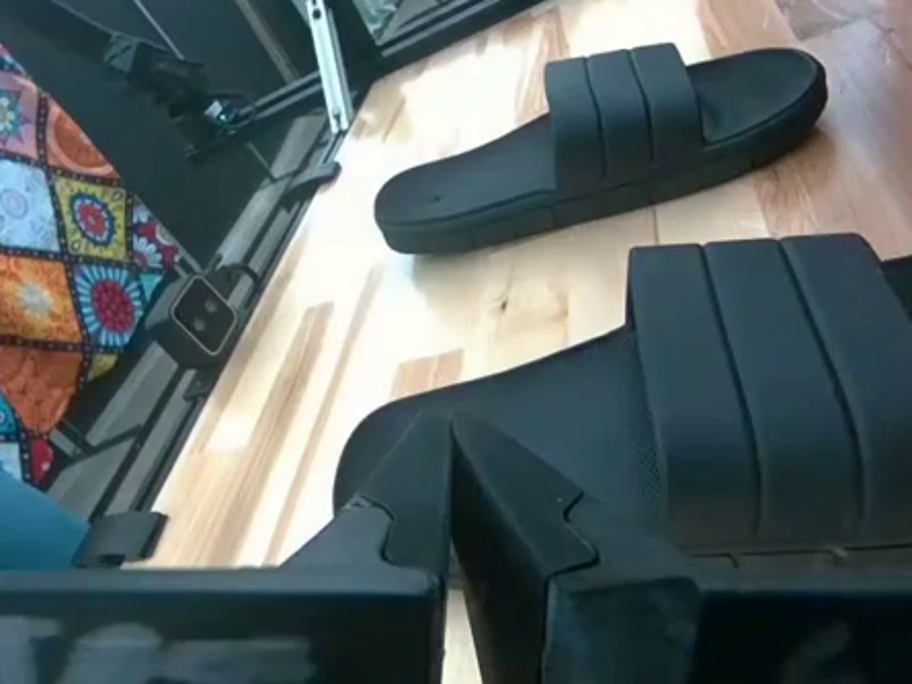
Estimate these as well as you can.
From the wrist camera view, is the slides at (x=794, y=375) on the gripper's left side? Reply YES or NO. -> NO
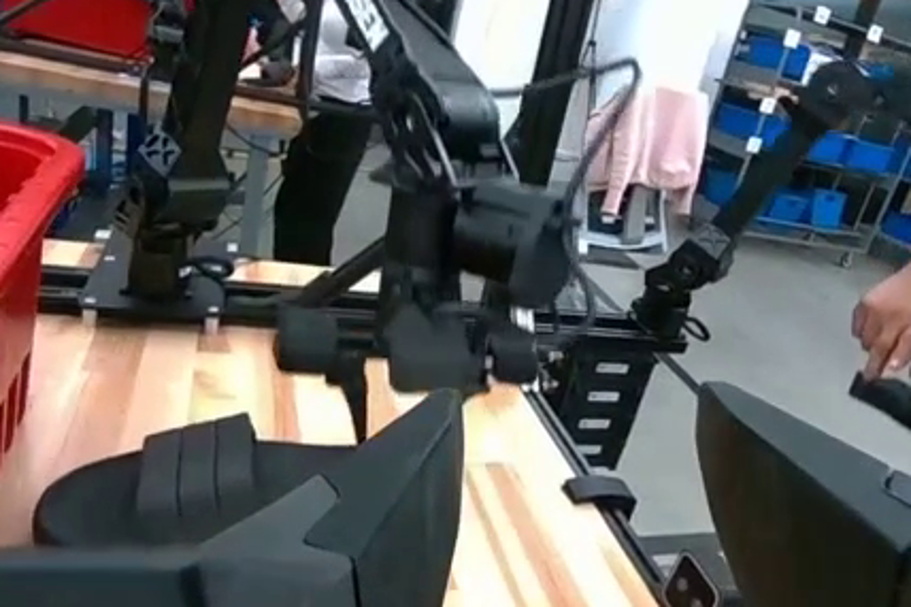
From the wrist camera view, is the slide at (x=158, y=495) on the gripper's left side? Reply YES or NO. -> YES
